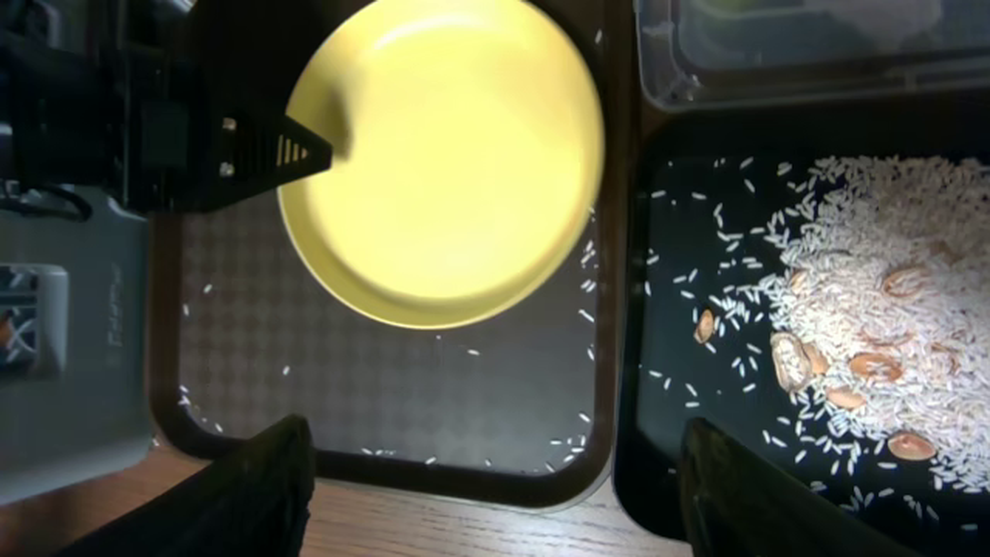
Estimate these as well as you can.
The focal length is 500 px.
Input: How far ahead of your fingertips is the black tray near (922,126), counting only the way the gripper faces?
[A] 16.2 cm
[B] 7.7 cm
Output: A
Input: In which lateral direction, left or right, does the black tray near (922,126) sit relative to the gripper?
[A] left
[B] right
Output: B
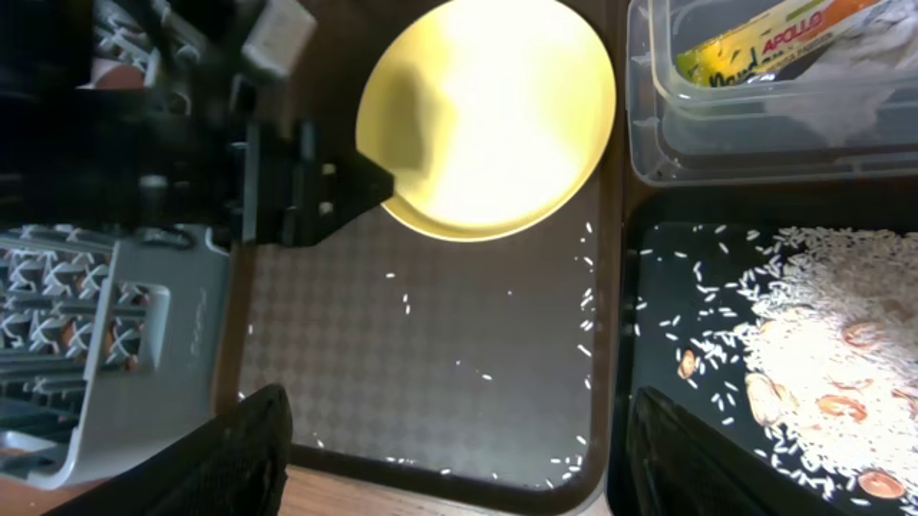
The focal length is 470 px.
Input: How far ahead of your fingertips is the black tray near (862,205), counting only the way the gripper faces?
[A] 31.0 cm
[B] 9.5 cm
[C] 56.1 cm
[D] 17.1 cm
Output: D
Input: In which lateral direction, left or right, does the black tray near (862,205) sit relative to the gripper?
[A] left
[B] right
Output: B
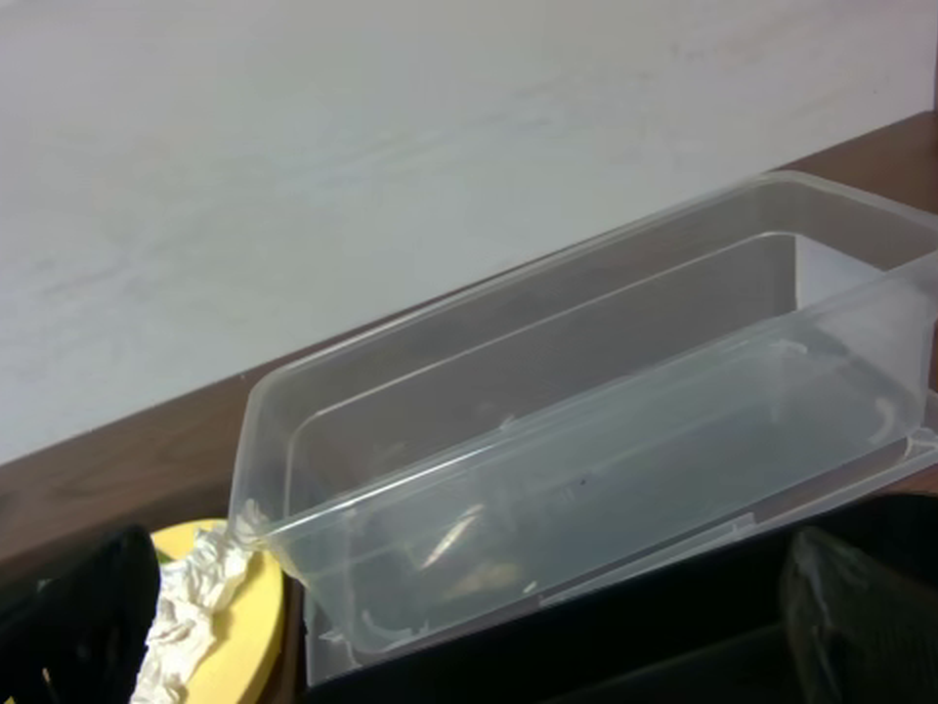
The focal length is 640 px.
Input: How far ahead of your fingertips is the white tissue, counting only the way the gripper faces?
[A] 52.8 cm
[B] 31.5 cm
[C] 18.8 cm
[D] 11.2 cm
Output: C
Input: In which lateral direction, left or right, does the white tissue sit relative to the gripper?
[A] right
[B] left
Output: B
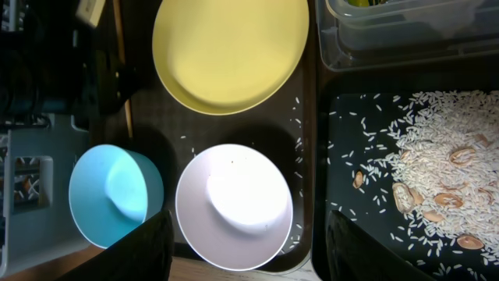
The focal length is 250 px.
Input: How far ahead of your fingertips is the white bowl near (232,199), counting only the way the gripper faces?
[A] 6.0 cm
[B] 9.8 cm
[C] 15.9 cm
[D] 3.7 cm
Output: C
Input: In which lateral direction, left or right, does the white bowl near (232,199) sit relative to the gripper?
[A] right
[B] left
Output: B
